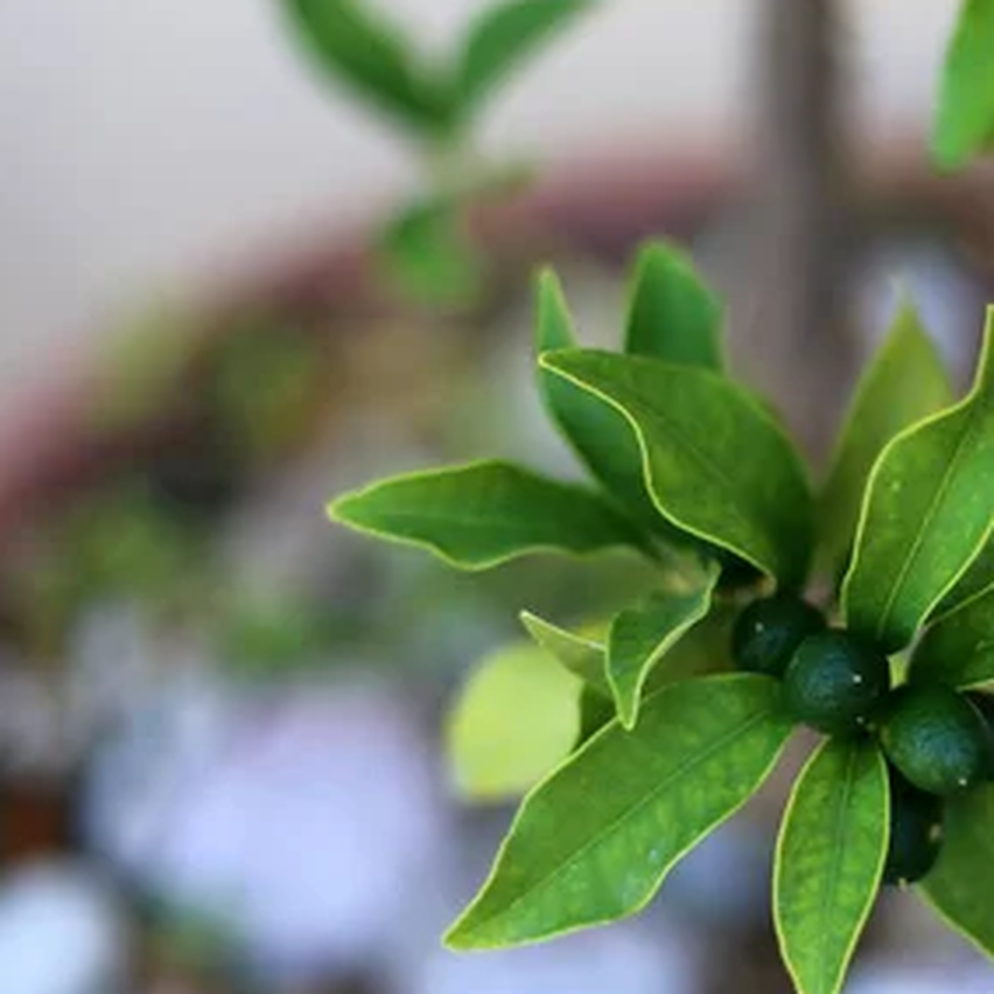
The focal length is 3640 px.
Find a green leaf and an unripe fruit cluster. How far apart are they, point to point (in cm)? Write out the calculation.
Green leaf: at (628, 813), depth ≈ 43.4 cm
Unripe fruit cluster: at (897, 719), depth ≈ 43.4 cm
Gap in the image plane ≈ 3.4 cm
Depth gap = 43.4 − 43.4 = 0.0 cm
Distance = √(gap in the image plane² + depth gap²) = √(3.4² + 0.0²) = 3.4 cm
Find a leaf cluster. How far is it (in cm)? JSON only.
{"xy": [859, 579], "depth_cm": 44.3}
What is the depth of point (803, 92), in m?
0.644
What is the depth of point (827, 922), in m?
0.423
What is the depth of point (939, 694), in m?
0.435
